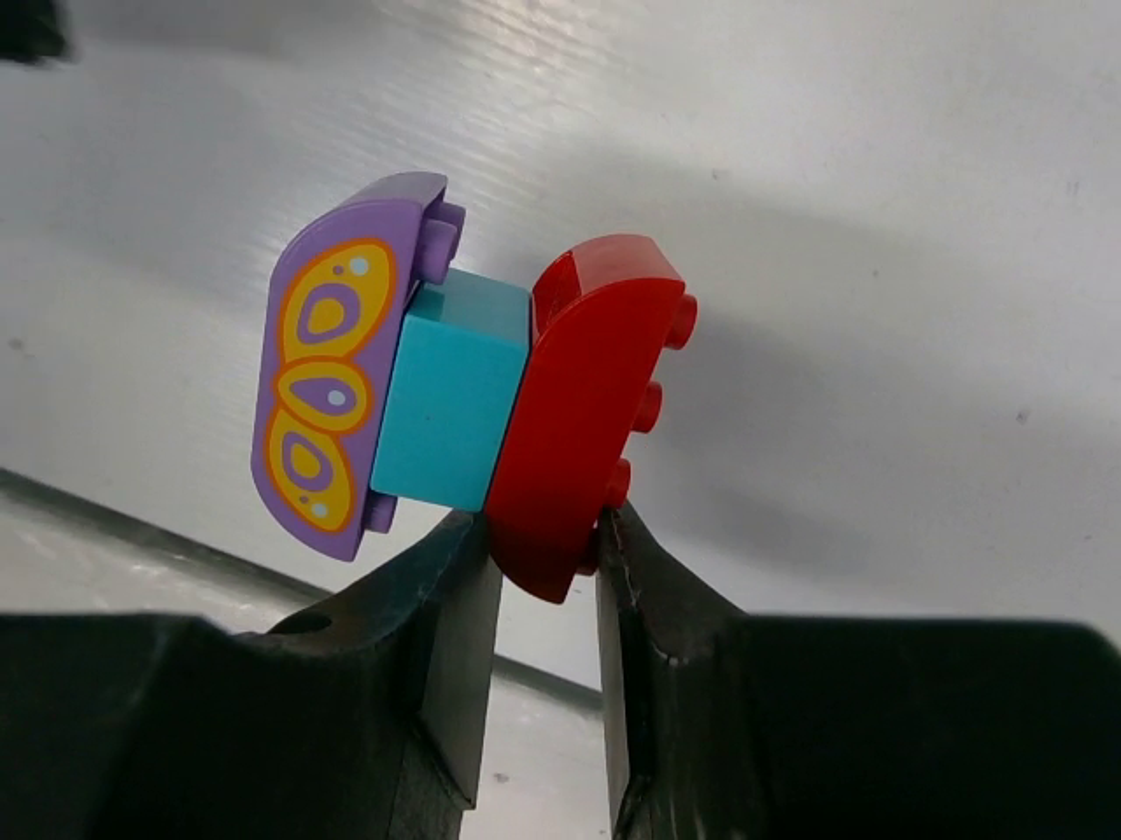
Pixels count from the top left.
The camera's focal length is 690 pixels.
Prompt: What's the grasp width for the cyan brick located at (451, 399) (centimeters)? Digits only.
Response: 2.0

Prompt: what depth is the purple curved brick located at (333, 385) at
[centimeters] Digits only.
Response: 10.9

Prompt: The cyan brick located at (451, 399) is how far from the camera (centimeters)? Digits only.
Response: 11.1

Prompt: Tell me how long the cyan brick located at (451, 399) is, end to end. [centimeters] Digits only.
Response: 4.0

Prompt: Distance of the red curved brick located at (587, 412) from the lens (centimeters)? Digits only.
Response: 11.3

